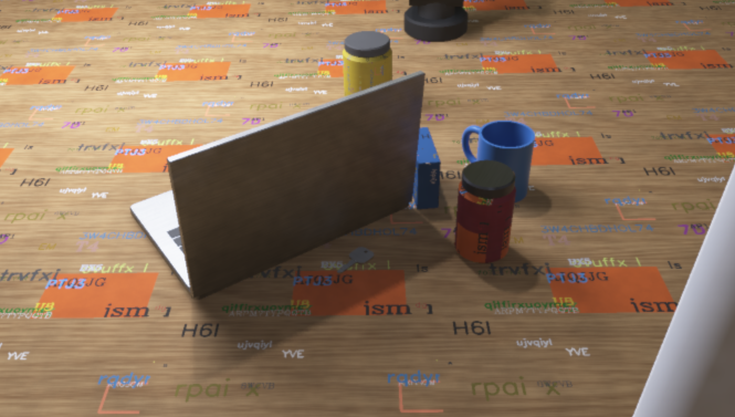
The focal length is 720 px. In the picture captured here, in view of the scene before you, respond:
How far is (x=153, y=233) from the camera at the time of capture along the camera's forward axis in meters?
0.866

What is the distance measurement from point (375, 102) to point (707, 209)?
45.1 cm

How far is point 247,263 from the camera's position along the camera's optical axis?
798 millimetres

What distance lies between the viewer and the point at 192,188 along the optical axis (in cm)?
69.1

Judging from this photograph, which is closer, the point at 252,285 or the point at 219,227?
the point at 219,227

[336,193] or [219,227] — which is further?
[336,193]

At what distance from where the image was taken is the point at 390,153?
83.7 centimetres

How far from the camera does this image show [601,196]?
0.934m

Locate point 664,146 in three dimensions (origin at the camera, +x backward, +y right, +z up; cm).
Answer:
(-102.7, 41.9, 8.7)

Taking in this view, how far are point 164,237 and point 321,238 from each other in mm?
191

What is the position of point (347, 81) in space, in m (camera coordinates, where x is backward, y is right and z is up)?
(-1.101, -0.031, 0.195)

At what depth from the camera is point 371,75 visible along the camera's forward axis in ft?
3.537

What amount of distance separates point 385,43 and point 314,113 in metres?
0.378

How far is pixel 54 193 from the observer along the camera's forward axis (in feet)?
3.151

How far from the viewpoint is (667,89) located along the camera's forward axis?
45.90 inches

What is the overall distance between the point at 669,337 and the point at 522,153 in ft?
1.857
